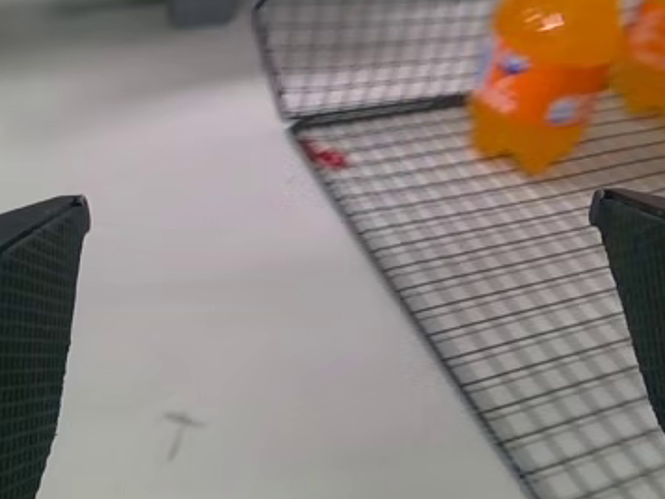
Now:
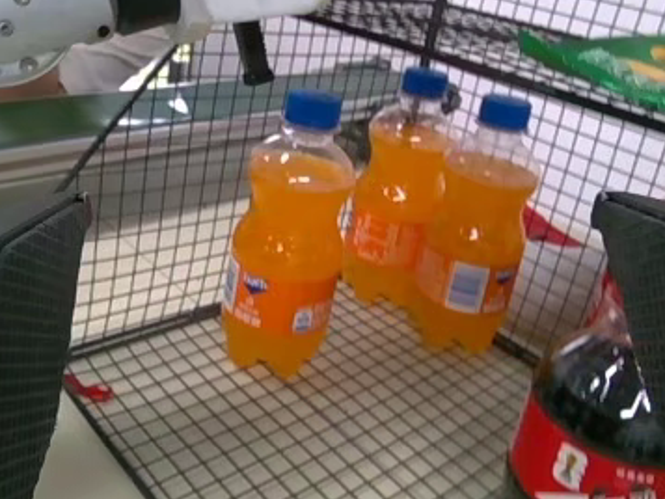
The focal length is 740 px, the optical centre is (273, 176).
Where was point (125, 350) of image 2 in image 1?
[363, 125]
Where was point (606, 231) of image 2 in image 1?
on the gripper
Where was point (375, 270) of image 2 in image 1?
[653, 77]
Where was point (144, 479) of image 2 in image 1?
[372, 242]
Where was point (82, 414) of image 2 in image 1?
[315, 177]
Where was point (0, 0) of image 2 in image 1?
out of view
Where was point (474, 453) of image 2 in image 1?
out of view
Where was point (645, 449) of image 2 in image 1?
out of view
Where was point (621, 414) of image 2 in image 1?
out of view
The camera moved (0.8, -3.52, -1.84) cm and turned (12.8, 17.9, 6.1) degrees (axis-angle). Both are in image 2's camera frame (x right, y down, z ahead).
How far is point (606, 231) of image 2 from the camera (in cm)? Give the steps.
In image 1: it moves with the camera, so can't triangulate
Depth by eye ≈ 9.9 cm
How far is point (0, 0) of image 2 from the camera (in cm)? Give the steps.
In image 1: out of view, so can't triangulate
Depth by eye ≈ 24.2 cm
